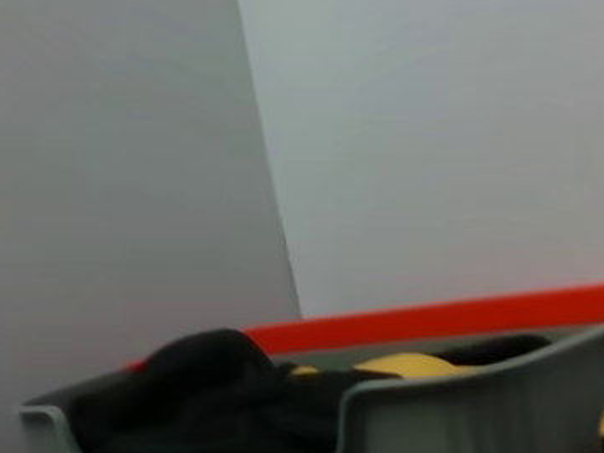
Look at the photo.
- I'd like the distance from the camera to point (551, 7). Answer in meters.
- 0.657 m
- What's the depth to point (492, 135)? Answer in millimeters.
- 707 mm
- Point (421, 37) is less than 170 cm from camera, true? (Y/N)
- Y
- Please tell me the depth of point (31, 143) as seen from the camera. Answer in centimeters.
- 76.7 cm
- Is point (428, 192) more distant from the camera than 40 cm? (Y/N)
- Y
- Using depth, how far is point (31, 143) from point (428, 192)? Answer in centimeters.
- 30.2 cm
